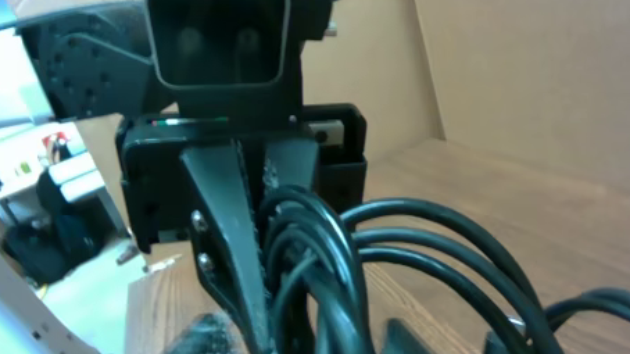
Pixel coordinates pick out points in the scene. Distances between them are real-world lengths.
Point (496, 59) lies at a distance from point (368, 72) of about 0.31 m.
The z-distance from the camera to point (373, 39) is 1.05 m.
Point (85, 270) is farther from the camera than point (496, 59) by 2.43 m.
